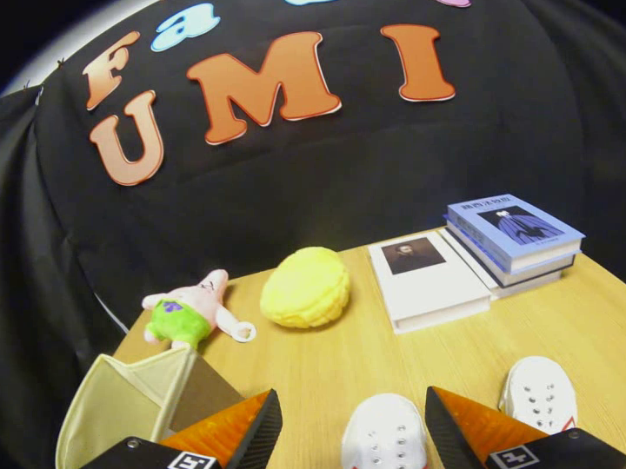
**Question:** Looking at this photo, is the point at column 402, row 142 farther from the camera than the yellow plush near column 306, row 287? (Y/N)
**Answer:** Y

**Question:** Can you tell how far the white book near column 426, row 282 is from the camera? Give it in meters. Roughly is fine.
**Answer:** The white book near column 426, row 282 sits about 0.41 m away.

**Question:** Check the photo: how much farther is the point at column 580, row 188 than the point at column 337, row 267? Give it in meters. Roughly is fine.
**Answer:** Roughly 0.19 m farther from the camera.

**Question:** What depth would a depth sensor at the camera report for the pink plush star near column 191, row 310? Give it in meters. Roughly is fine.
**Answer:** The camera is 0.47 m from the pink plush star near column 191, row 310.

**Question:** Which one is more distant from the lens: the point at column 516, row 148 or the point at column 348, row 412?
**Answer:** That would be the point at column 516, row 148.

**Question:** If I'm looking through this camera, how far away is the point at column 316, row 285? Give it in meters. Roughly is fine.
**Answer:** About 0.41 m.

**Question:** What is the distance between the camera and the point at column 173, row 161? Give it in meters. Roughly is fine.
**Answer:** Estimated at 0.71 m.

